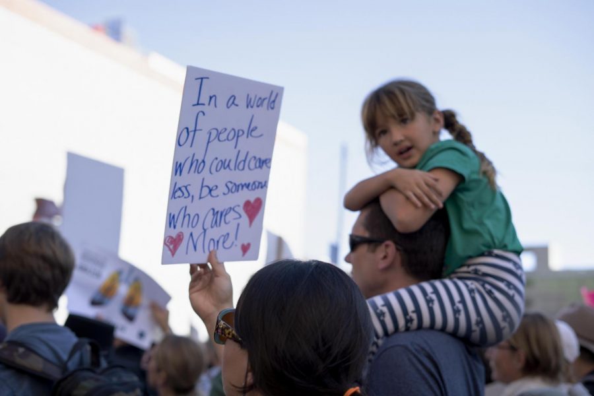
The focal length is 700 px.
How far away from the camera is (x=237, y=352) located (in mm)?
1582

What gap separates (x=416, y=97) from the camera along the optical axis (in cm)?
285

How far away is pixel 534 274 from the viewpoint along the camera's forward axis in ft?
87.5

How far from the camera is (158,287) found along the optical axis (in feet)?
13.7

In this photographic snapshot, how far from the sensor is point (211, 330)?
2.26 meters

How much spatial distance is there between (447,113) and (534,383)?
190 cm

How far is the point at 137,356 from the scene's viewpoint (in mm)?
5387

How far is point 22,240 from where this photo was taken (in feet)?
9.12

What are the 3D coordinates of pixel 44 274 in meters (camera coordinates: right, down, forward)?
(-1.00, 0.31, 2.79)

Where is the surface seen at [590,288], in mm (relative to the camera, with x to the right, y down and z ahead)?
(9902, 3063, 23656)

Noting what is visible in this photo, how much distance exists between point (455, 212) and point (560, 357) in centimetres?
194

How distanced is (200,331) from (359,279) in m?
15.4

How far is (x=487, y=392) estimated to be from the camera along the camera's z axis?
18.2 feet

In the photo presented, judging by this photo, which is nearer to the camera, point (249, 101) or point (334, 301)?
point (334, 301)

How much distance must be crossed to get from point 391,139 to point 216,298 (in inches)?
38.9

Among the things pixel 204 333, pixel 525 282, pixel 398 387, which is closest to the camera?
pixel 398 387

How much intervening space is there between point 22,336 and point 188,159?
3.25ft

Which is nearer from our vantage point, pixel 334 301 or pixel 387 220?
pixel 334 301

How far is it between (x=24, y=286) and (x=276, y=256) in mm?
1517

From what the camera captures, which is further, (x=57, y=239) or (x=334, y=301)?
(x=57, y=239)

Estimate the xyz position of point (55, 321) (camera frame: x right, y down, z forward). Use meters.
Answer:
(-0.98, 0.50, 2.84)

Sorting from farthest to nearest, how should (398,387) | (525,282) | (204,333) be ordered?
(204,333), (525,282), (398,387)

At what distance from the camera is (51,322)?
9.20 feet
